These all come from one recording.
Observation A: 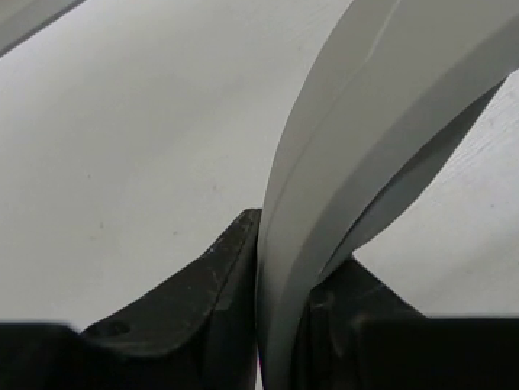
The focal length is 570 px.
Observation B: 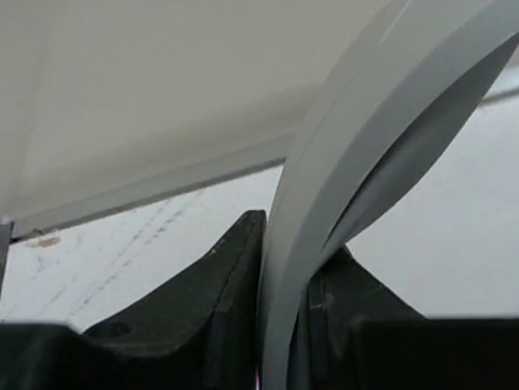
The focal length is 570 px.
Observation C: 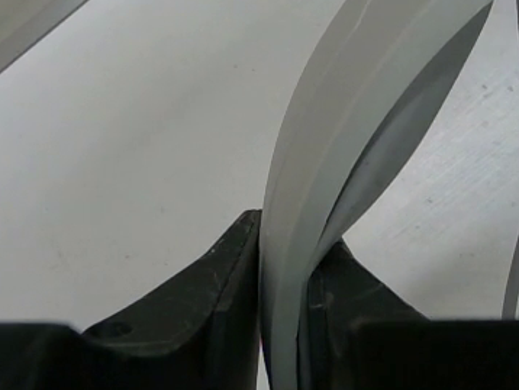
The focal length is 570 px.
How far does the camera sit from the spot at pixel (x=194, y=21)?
47.9 cm
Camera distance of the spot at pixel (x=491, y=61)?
40.5 cm
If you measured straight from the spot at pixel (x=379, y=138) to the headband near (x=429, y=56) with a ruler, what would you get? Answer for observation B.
1.5 cm
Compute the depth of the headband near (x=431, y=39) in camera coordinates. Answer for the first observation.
8.2 cm
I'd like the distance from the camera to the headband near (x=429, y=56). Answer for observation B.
8.3 cm
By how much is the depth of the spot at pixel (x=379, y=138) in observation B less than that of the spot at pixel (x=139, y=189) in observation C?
37.7 cm
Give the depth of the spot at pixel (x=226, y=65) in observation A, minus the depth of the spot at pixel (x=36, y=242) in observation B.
-18.3 cm
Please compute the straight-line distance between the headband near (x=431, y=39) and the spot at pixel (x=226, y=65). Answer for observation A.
38.3 cm
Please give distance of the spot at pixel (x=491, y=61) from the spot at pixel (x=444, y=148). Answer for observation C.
7.6 cm
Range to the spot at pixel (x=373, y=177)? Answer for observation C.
10.2 cm
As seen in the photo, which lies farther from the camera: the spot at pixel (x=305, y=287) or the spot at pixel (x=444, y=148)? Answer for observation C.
the spot at pixel (x=444, y=148)
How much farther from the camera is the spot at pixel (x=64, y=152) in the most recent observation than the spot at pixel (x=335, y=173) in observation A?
40.2 cm
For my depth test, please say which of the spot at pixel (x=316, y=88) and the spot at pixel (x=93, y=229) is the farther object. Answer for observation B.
the spot at pixel (x=93, y=229)
